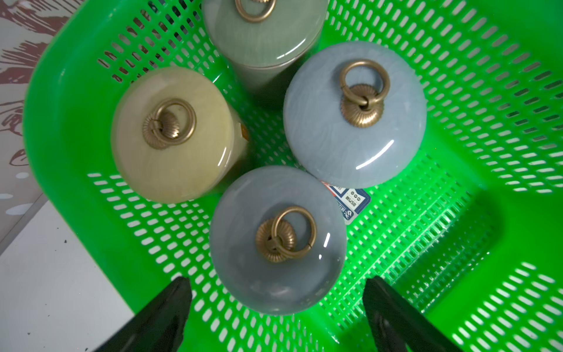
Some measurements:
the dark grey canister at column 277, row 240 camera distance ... 10.1 centimeters
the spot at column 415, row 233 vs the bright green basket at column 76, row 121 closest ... The bright green basket at column 76, row 121
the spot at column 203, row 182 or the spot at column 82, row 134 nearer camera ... The spot at column 203, row 182
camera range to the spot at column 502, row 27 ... 10.9 centimeters
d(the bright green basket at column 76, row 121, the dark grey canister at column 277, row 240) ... 15.7 centimeters
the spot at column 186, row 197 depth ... 11.9 centimeters
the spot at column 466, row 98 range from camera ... 14.7 centimeters
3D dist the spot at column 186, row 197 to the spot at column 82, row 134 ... 9.3 centimeters
